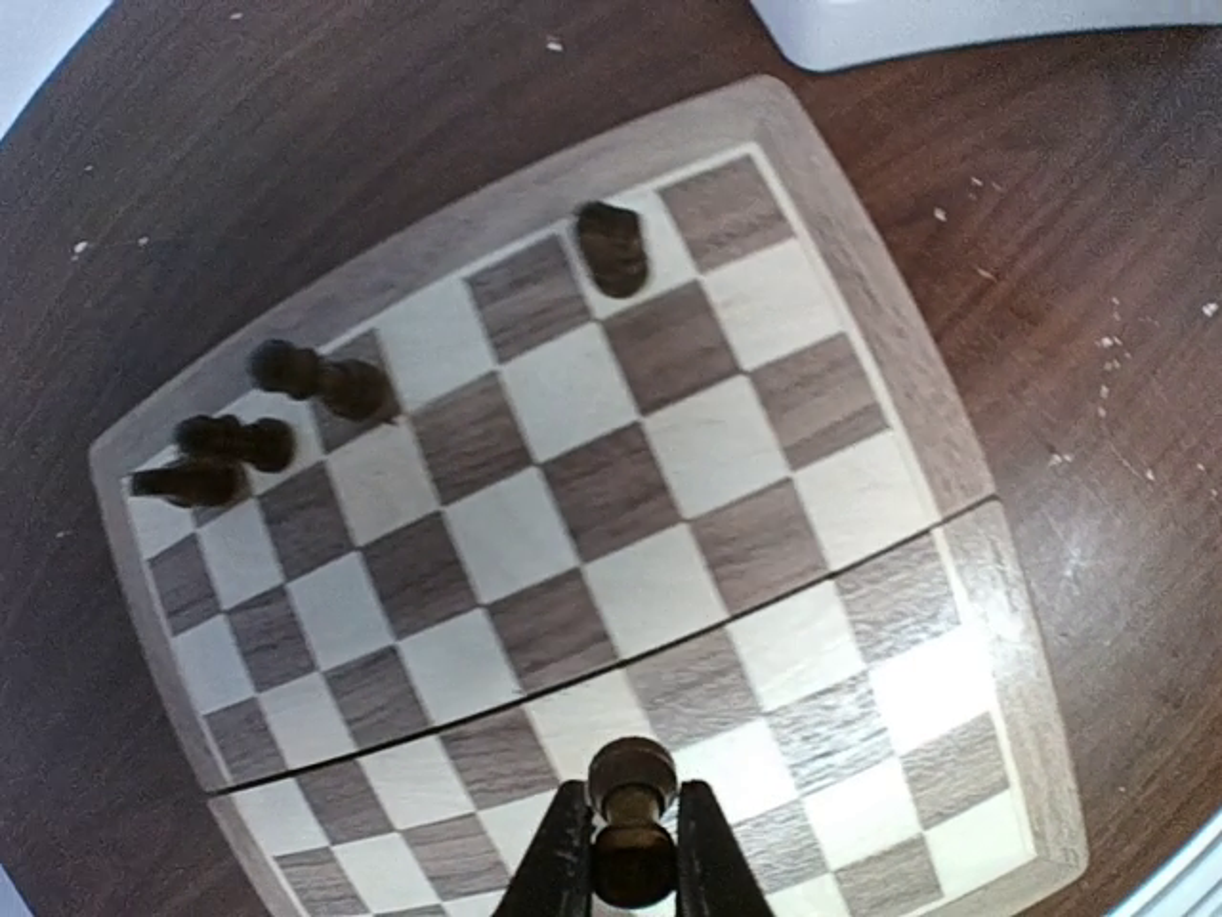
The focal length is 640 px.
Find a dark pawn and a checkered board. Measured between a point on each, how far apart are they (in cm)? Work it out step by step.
Dark pawn: pixel (260, 444), depth: about 16.9 cm
Checkered board: pixel (592, 478), depth: about 17.2 cm
Difference across the image: about 10.0 cm
Depth difference = 17.2 - 16.9 = 0.3 cm
Straight-line distance = sqrt(difference across the image^2 + depth difference^2) = sqrt(10.0^2 + 0.3^2) = 10.0 cm
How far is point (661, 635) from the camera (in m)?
0.169
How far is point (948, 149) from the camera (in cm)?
18.7
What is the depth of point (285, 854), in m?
0.181
